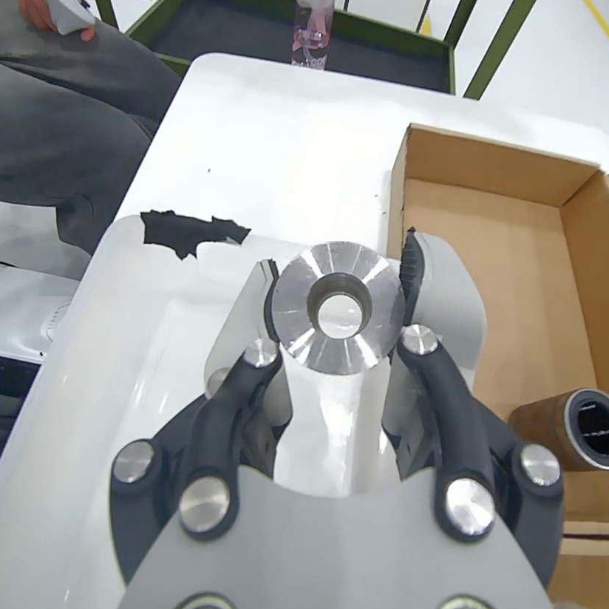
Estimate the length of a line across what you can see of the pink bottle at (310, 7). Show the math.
True size ≈ 7.4 cm
Opposite edges: (295, 6), (334, 9)
Size in pixels = √((334 - 295)² + (9 - 6)²) = 39 px
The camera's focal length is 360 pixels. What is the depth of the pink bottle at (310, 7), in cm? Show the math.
Distance from the camera = focal length × true size / size in pixels = 360 × 7.4 / 39 = 68.3 cm
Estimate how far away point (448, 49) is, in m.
0.835
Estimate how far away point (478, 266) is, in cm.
35.7
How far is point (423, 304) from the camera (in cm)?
10.2
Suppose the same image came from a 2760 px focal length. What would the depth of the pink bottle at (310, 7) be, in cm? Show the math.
Distance from the camera = focal length × true size / size in pixels = 2760 × 7.4 / 39 = 523.7 cm
